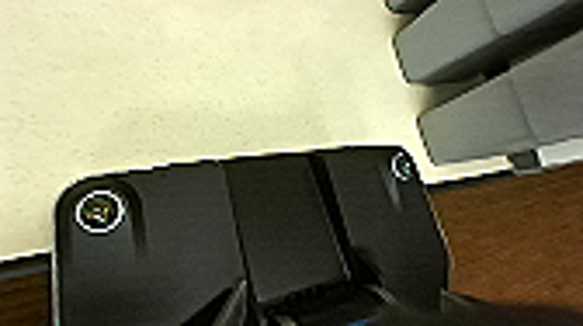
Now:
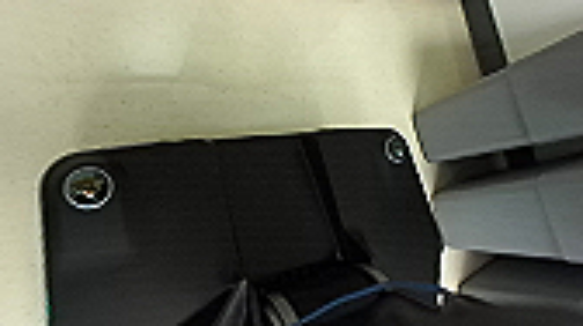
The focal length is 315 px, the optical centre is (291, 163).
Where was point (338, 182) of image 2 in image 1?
[344, 199]
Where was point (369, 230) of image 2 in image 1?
[377, 248]
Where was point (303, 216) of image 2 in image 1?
[310, 235]
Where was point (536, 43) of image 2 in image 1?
hidden
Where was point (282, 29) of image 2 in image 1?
[288, 50]
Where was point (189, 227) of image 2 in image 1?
[197, 246]
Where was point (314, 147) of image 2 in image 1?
[320, 165]
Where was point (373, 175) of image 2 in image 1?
[379, 192]
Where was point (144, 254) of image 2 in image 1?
[152, 275]
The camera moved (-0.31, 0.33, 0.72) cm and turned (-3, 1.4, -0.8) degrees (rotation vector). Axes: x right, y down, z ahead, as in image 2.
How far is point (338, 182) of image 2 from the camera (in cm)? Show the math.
Same point in image 1: (344, 199)
Lens distortion: small
Corrected for the turn = (344, 199) rotated by (3, -1.4, 0.8) degrees = (335, 183)
Shift in x = 335 - 338 = -3 px, too small to triangulate
Depth by eye ≈ 57.1 cm
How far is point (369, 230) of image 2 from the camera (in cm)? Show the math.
Same point in image 1: (377, 248)
Lens distortion: small
Corrected for the turn = (377, 248) rotated by (3, -1.4, 0.8) degrees = (367, 231)
Shift in x = 367 - 369 = -2 px, too small to triangulate
Depth by eye ≈ 56.5 cm
